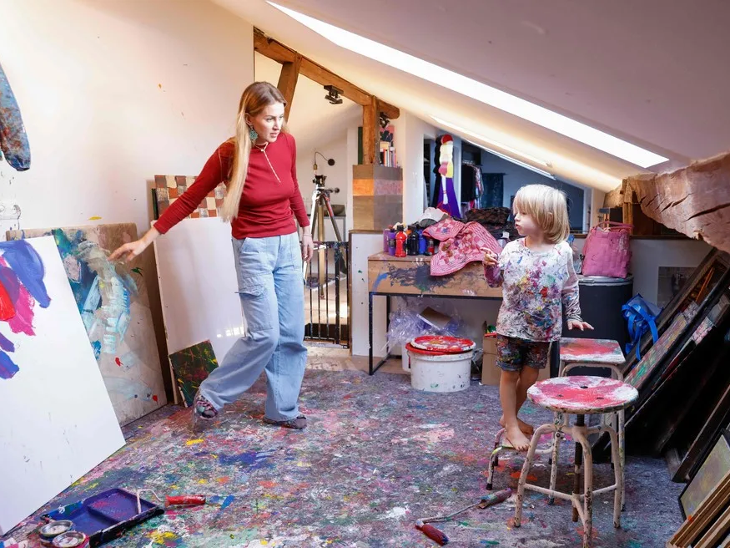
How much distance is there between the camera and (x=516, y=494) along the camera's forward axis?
224 centimetres

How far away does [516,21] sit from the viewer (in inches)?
40.0

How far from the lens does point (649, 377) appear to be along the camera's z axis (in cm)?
250

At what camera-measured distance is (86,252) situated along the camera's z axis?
2967 millimetres

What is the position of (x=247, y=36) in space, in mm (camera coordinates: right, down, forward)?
(-801, -1616, 4398)

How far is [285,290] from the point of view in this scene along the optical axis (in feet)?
9.81

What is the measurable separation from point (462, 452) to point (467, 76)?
156cm

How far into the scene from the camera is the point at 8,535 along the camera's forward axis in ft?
6.83

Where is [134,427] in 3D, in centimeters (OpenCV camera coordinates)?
(-109, 73, 307)

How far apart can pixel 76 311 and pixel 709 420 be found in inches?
97.0

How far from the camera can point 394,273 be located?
3.78m

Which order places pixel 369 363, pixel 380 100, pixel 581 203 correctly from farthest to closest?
1. pixel 581 203
2. pixel 380 100
3. pixel 369 363

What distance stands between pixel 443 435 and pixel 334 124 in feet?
18.5

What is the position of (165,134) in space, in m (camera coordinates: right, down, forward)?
(-1.12, -0.78, 3.63)

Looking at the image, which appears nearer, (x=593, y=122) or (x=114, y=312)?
(x=593, y=122)

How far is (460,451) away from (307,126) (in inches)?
219

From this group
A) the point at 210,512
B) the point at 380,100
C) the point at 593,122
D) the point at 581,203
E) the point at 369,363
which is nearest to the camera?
the point at 593,122

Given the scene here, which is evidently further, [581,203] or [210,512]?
[581,203]

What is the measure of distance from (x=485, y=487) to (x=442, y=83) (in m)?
1.68

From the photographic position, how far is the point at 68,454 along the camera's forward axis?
2.45 meters

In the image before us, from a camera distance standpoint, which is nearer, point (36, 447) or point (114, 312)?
point (36, 447)

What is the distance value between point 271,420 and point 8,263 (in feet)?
4.37

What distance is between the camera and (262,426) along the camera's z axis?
121 inches
